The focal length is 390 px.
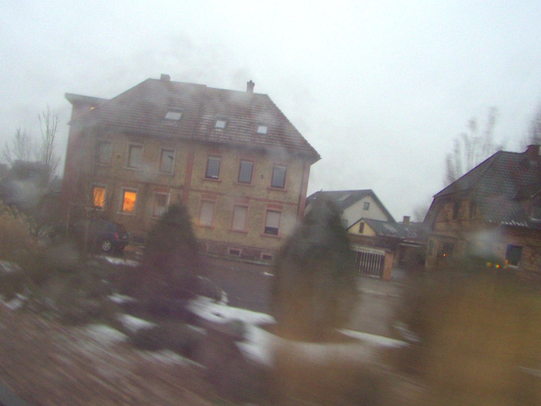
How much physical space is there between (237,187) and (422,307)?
21275mm

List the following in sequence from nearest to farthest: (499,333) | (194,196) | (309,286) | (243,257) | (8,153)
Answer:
(499,333)
(309,286)
(8,153)
(243,257)
(194,196)

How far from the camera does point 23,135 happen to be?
43.4 feet

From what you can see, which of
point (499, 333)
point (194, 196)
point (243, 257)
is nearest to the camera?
point (499, 333)

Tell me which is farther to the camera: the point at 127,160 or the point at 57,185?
the point at 127,160

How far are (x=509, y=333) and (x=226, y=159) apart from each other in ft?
77.7

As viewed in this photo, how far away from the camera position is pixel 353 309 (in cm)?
665

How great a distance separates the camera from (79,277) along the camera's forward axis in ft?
23.3

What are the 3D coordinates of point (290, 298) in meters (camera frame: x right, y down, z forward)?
(0.34, 1.56, 6.57)

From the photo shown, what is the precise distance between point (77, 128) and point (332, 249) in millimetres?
30068

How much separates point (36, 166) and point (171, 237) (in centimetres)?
787

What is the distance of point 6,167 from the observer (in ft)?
42.0

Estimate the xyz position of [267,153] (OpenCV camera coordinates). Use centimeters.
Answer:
(-21, -314, 2625)

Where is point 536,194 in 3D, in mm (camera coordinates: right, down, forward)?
(6132, -180, 9478)

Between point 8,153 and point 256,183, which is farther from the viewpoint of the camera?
point 256,183

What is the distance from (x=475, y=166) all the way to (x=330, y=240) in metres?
7.11

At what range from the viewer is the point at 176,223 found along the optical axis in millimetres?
8644

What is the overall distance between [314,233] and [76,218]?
8213 mm

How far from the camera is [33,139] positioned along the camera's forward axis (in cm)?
1345

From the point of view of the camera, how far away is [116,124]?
2612 centimetres

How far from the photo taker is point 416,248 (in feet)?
40.4

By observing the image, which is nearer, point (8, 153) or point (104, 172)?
point (104, 172)

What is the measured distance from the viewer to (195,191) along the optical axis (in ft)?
85.6
